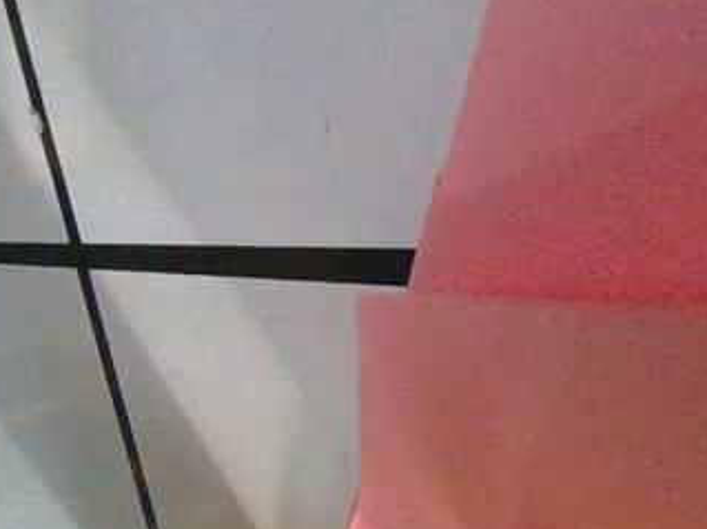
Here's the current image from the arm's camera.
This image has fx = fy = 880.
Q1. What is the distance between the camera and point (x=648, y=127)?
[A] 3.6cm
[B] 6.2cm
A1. B

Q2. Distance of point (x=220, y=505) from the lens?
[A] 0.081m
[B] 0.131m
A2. B

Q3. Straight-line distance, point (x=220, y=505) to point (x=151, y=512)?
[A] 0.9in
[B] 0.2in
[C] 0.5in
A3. A

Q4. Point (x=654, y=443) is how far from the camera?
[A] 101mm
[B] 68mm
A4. B

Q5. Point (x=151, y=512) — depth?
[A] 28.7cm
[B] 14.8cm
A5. B

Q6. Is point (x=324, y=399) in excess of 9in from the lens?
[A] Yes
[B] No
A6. B

